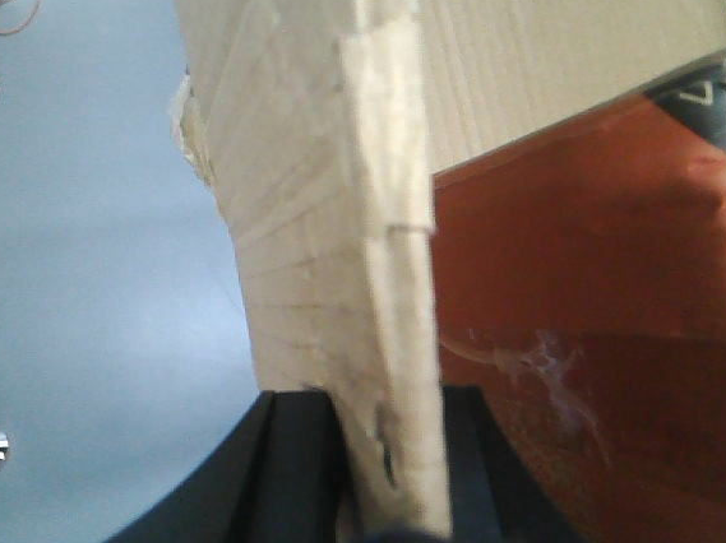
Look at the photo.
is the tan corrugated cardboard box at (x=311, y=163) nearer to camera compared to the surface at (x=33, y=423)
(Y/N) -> Y
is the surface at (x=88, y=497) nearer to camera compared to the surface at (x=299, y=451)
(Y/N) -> N
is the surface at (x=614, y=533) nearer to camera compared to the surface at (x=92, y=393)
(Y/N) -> Y
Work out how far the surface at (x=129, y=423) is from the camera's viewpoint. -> 1172 mm
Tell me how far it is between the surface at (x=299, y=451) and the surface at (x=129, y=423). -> 1187 mm
